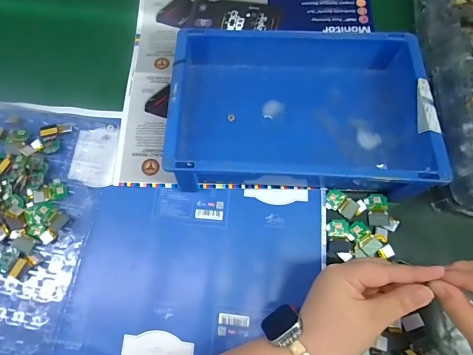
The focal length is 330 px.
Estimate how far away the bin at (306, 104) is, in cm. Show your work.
Endpoints: (164, 134), (444, 140)
True span ≈ 35.2 cm
Apparent span = √((444 - 164)² + (140 - 134)²) = 280 px
Depth = focal length × true span / apparent span = 330 × 35.2 / 280 = 41.5 cm
